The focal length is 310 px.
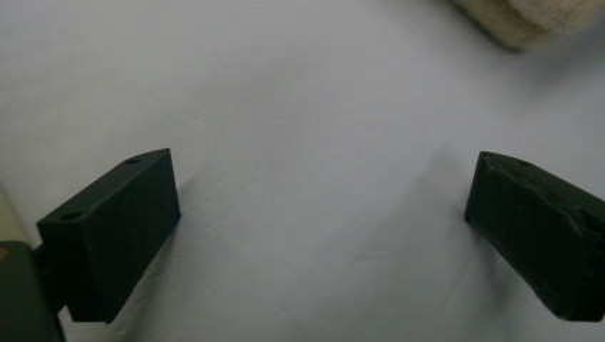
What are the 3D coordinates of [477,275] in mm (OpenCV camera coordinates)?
(51, 31, 91)

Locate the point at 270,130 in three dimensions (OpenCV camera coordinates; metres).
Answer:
(-0.011, -0.014, 0.110)

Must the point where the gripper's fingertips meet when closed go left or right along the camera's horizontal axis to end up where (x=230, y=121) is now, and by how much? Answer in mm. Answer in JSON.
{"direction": "left", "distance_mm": 36}

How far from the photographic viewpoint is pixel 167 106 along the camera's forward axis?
0.113 m

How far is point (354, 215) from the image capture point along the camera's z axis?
0.097 meters

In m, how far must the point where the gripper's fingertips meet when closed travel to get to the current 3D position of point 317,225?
0.022

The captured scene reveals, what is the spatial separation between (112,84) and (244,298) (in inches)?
3.67

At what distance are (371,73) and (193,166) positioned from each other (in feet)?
0.249

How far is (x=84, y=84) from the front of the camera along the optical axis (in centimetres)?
11.6

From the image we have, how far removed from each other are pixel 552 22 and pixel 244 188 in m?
0.127

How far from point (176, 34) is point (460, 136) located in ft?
0.389

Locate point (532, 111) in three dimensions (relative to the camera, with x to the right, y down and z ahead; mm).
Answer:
(87, -23, 116)

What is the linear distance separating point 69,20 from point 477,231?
0.177 meters

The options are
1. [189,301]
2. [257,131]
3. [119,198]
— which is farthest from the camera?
[257,131]

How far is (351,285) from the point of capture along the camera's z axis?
89 mm

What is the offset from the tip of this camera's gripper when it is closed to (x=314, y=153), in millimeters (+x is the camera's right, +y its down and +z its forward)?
(-6, -8, -5)

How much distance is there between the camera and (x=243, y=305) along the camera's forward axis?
3.37 inches

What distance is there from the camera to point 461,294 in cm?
8.8

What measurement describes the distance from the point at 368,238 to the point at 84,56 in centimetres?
12.8

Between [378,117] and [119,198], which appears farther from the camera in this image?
[378,117]

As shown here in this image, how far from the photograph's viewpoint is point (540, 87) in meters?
0.121

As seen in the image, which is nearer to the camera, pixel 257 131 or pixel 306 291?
pixel 306 291

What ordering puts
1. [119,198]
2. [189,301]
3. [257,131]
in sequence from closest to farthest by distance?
1. [119,198]
2. [189,301]
3. [257,131]

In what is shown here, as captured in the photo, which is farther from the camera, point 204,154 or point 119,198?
point 204,154

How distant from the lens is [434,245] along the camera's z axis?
9.4 centimetres

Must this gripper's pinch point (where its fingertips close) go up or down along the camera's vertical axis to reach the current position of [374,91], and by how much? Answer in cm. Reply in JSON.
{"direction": "up", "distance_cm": 3.2}

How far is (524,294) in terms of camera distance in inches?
3.49
